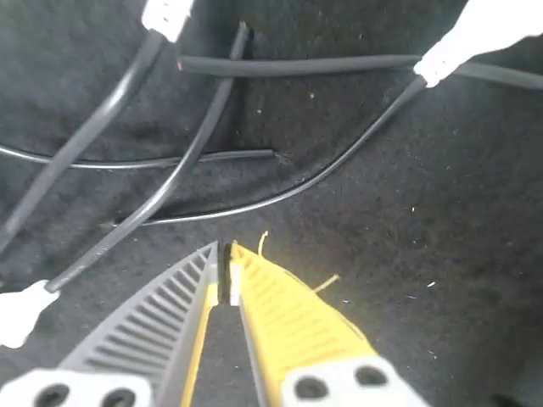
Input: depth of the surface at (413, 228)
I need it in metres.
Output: Close to 0.157 metres.
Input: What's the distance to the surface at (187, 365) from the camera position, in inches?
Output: About 3.5 inches from the camera.
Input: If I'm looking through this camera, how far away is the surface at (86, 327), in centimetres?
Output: Maybe 17.7 centimetres.
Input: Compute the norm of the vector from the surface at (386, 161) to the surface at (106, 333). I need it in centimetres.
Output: Somewhere around 11.0 centimetres.
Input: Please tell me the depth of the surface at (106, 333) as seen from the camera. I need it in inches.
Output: Estimated at 3.4 inches.
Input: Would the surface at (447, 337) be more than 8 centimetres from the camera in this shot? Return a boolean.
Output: true
